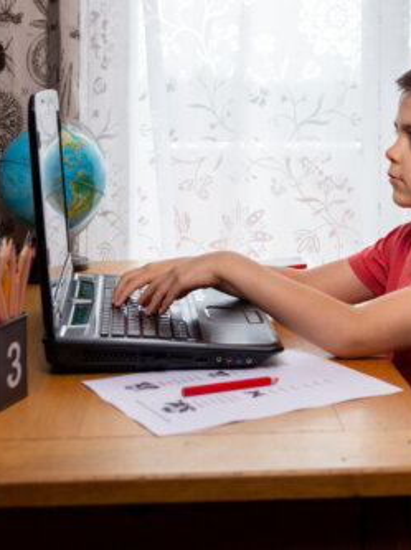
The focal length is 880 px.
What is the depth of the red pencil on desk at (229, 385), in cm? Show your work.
Edge pixels: (181, 392), (276, 379)
True span ≈ 9.5 cm
Apparent span = √((276 - 181)² + (392 - 379)²) = 96 px
Distance = focal length · true span / apparent span = 880 · 9.5 / 96 = 87.1 cm
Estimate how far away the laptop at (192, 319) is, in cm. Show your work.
Edge pixels: (29, 97), (272, 356)
True span ≈ 39.4 cm
Apparent span = √((272 - 29)² + (356 - 97)²) = 355 px
Distance = focal length · true span / apparent span = 880 · 39.4 / 355 = 97.7 cm
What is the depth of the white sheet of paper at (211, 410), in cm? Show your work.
Edge pixels: (83, 382), (401, 390)
True span ≈ 31.3 cm
Apparent span = √((401 - 83)² + (390 - 382)²) = 318 px
Distance = focal length · true span / apparent span = 880 · 31.3 / 318 = 86.6 cm
